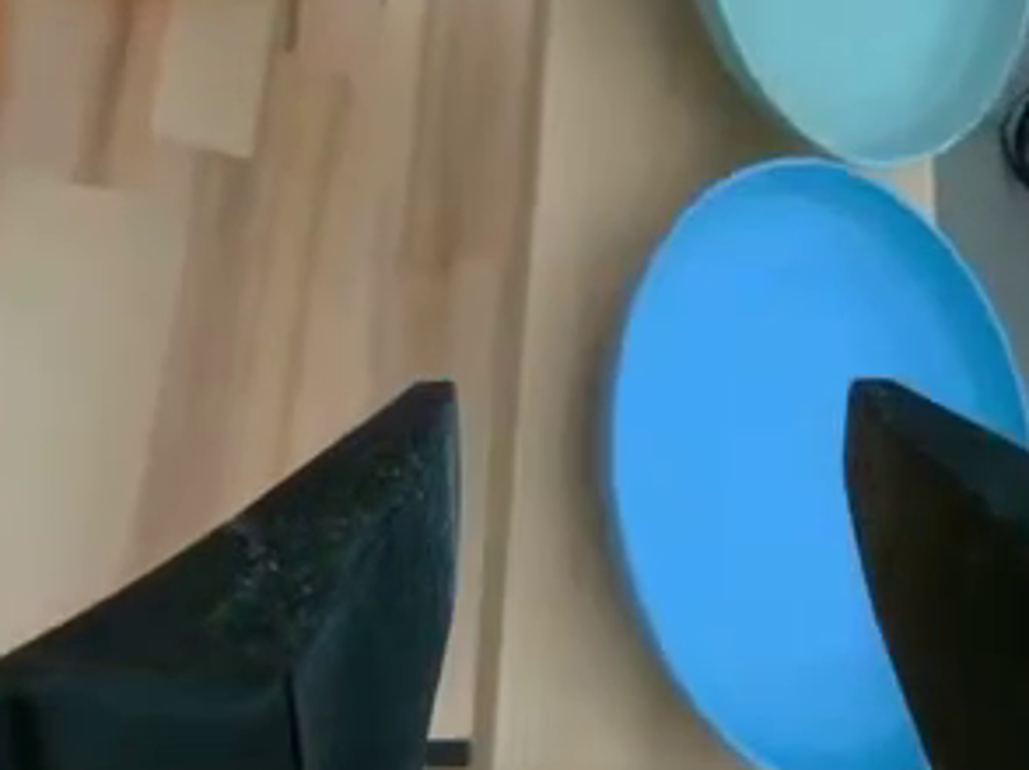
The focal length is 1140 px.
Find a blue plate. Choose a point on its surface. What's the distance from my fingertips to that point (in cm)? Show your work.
Where the fingertips would meet: pixel (675, 423), depth ≈ 10.9 cm
Blue plate: pixel (813, 292), depth ≈ 39.3 cm
Forward = object depth − fingertip depth = 39.3 − 10.9 = 28.4 cm
Right of the fingertips ≈ 7.5 cm
Down from the fingertips ≈ 0.3 cm
Total distance = √(forward² + right² + down²) = √(28.4² + 7.5² + 0.3²) = 29.4 cm
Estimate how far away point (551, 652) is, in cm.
32.1
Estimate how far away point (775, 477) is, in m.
0.373
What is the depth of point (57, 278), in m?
0.405
